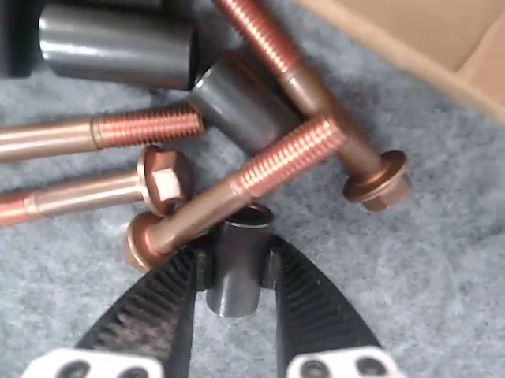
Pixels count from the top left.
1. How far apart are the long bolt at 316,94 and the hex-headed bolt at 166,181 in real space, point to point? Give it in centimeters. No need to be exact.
5 cm.
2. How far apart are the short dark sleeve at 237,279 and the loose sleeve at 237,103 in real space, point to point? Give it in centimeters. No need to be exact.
5 cm.
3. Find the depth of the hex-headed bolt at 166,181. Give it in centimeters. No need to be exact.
11 cm.
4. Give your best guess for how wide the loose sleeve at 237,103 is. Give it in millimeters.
18 mm.
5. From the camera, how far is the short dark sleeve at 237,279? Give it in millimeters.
114 mm.
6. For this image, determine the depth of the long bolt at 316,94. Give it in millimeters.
102 mm.
